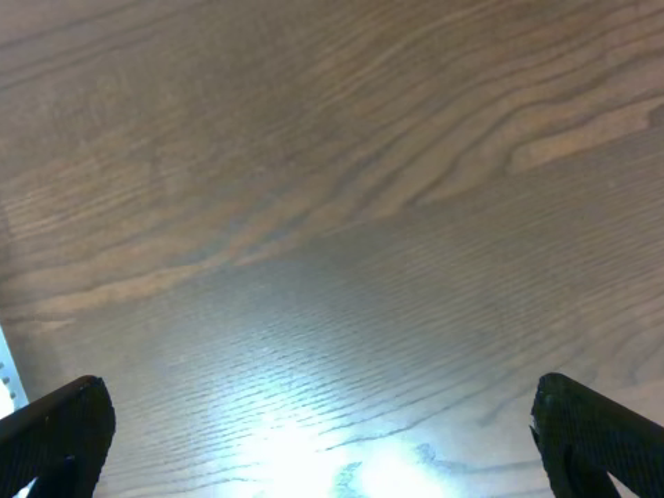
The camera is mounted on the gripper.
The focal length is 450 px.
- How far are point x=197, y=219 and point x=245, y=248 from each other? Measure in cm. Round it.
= 5
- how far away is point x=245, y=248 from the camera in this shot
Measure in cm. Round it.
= 35
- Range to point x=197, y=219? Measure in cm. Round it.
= 35
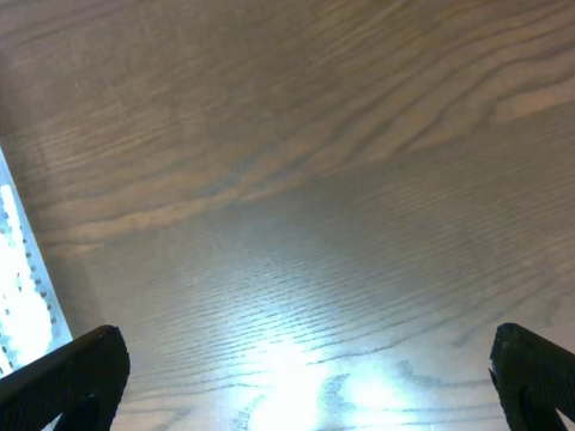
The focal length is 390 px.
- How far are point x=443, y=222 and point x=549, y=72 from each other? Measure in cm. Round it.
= 14
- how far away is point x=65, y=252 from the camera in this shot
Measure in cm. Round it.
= 39
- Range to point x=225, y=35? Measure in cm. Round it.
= 33
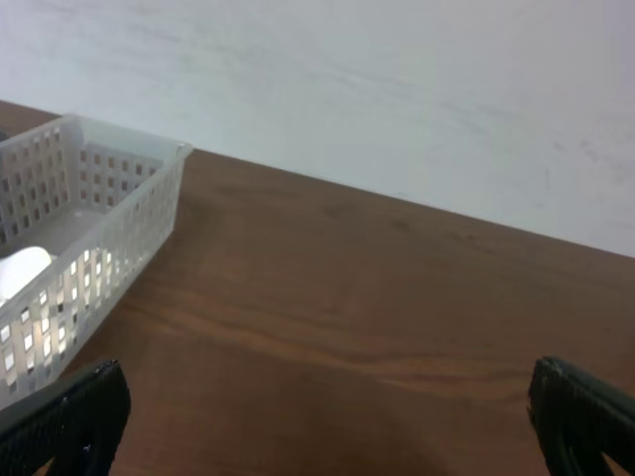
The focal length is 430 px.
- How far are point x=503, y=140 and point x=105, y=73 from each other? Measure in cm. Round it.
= 55
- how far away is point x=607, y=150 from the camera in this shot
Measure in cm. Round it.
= 57
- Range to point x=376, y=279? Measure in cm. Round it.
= 44
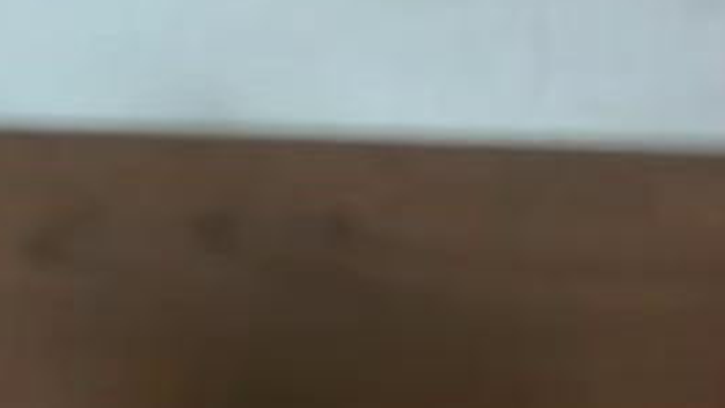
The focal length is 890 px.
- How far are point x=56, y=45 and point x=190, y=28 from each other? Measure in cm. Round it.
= 8
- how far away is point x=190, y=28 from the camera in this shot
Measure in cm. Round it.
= 50
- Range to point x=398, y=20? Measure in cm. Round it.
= 52
